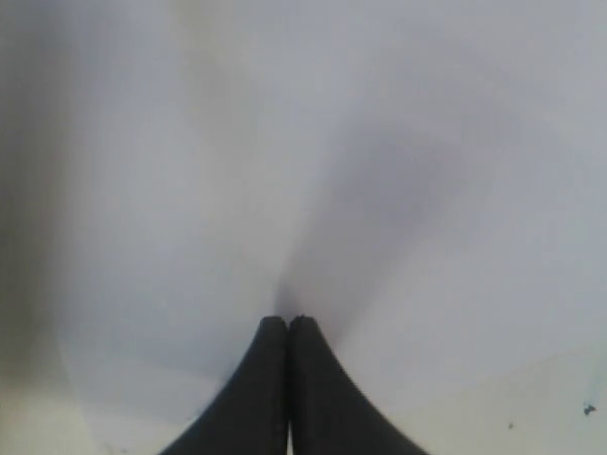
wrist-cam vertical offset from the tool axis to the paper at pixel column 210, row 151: 1.8 in up
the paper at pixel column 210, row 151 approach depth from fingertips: 0.7 in
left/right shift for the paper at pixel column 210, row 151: 0.7 in left
